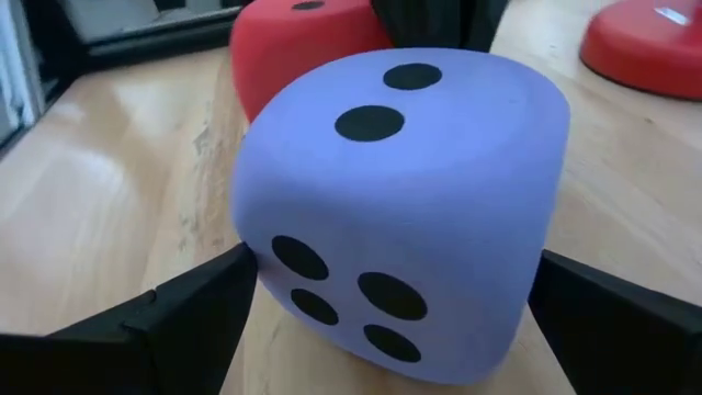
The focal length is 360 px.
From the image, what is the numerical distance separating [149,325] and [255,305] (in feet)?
0.28

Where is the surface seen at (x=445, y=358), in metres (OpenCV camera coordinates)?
(0.023, 0.040, 0.088)

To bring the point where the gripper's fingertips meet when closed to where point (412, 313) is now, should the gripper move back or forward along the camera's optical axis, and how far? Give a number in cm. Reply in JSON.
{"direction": "back", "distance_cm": 2.9}

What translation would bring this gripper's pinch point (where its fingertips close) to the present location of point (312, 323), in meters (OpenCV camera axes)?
(-0.024, 0.021, 0.004)

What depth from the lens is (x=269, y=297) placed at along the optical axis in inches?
5.66

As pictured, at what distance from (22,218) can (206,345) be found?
0.639 ft

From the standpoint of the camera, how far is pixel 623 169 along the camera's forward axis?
0.18m

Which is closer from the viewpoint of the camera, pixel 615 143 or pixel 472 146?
pixel 472 146

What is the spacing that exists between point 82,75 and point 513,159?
45.9cm

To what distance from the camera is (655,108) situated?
0.744ft

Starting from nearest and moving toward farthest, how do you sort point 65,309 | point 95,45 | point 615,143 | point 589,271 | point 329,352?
point 589,271 < point 329,352 < point 65,309 < point 615,143 < point 95,45

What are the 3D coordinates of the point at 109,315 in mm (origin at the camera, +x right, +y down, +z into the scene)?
(-44, 21, 63)

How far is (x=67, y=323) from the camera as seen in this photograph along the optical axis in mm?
143

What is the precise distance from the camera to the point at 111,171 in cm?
22.5

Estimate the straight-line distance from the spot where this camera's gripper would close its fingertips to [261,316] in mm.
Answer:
61

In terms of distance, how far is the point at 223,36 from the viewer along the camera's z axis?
38.8cm

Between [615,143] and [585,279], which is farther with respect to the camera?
[615,143]

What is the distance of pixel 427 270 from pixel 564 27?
0.39 meters

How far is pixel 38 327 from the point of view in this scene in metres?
0.14

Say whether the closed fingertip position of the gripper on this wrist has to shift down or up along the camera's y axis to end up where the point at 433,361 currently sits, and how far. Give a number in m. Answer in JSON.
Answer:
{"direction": "down", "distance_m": 0.024}

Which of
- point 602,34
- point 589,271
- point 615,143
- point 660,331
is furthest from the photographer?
point 602,34

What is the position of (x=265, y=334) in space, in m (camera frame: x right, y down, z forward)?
(-0.033, 0.051, 0.132)

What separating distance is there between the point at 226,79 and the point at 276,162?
28.7 centimetres

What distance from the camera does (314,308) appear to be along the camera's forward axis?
0.344 ft

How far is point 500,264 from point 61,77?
1.538 ft

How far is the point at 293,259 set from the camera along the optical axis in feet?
0.30

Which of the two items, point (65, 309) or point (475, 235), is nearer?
point (475, 235)
